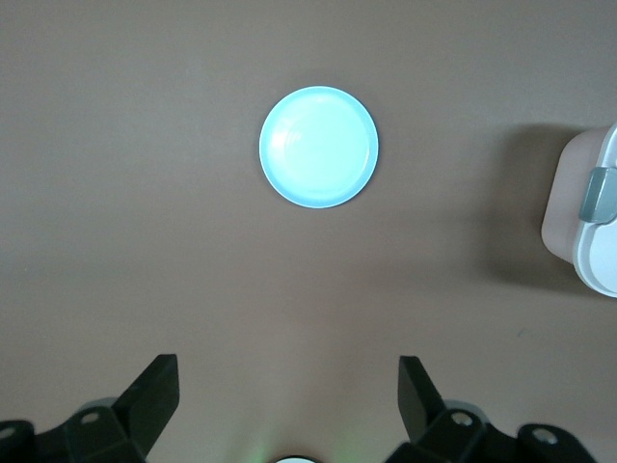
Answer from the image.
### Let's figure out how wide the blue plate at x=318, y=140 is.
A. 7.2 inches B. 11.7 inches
A

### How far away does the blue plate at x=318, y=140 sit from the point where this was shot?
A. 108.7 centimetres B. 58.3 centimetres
B

